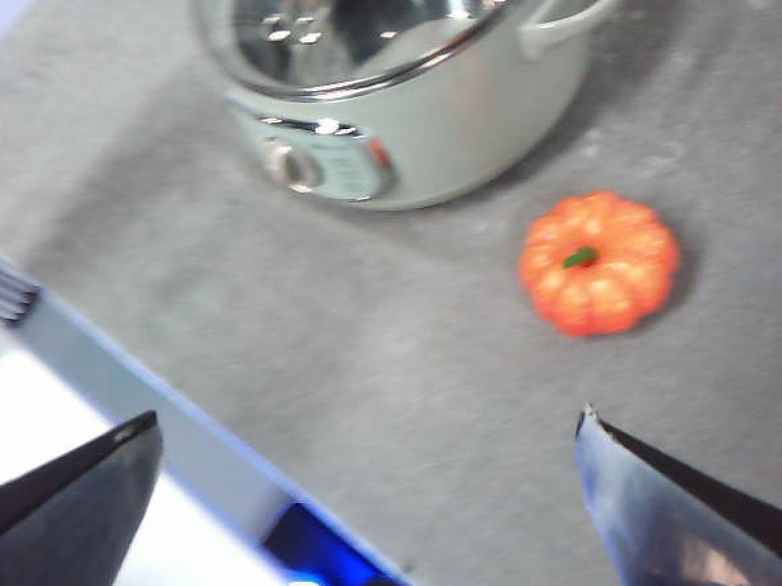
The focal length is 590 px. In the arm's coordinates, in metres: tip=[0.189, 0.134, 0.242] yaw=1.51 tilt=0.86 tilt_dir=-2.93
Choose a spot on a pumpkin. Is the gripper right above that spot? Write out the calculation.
Pumpkin: pixel (597, 262)
Where the gripper would land: (491, 532)
Offset right in the picture ≈ 0.074 m
Offset up in the picture ≈ 0.131 m
Picture right, in the arm's axes = (cos(yaw), sin(yaw)) = (cos(1.51), sin(1.51)) = (0.061, 0.998)
Picture up, in the arm's axes = (-sin(yaw), cos(yaw)) = (-0.998, 0.061)
Move = offset right × picture right + offset up × picture up = 0.074 × (0.061, 0.998) + 0.131 × (-0.998, 0.061) = (-0.126, 0.082) m
Goal = tip + move = (0.189, 0.134) + (-0.126, 0.082) = (0.063, 0.216) m
Length of the move = √((-0.126)² + 0.082²) = 0.150 m
Lined up (within 0.02 m)? 0.150 ≥ 0.02, so no
